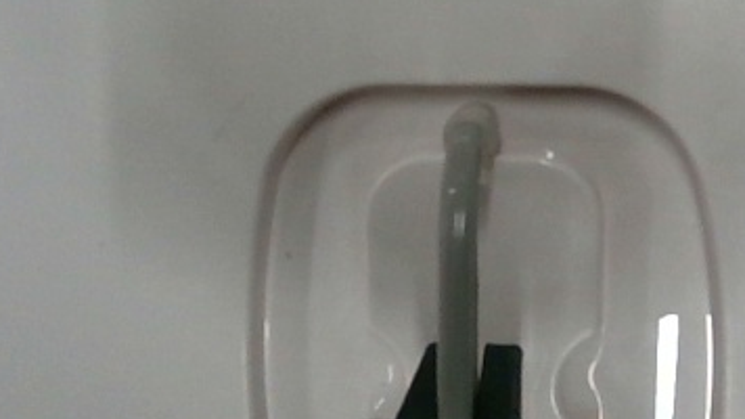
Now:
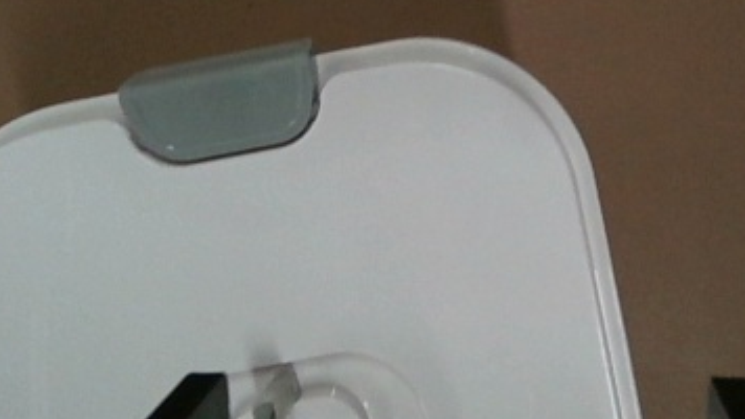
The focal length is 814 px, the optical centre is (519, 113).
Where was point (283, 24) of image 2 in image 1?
out of view
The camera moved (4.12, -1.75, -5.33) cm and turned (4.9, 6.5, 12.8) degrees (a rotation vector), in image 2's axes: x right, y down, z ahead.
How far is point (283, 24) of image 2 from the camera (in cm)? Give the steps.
Match in image 1: out of view, so can't triangulate
Depth ≈ 42.5 cm
